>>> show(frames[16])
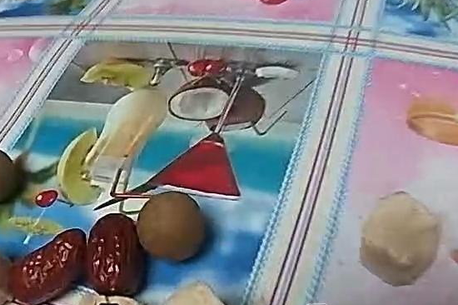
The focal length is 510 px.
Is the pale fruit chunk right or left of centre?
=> right
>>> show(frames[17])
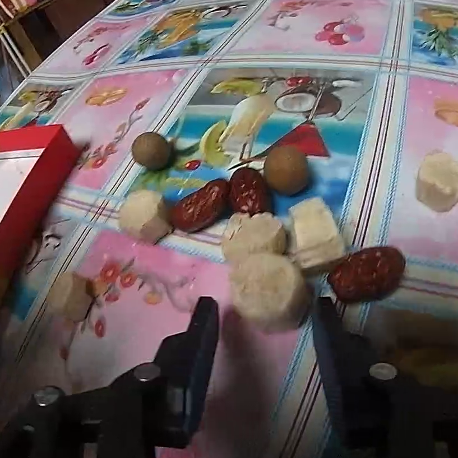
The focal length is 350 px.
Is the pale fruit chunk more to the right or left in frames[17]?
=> right
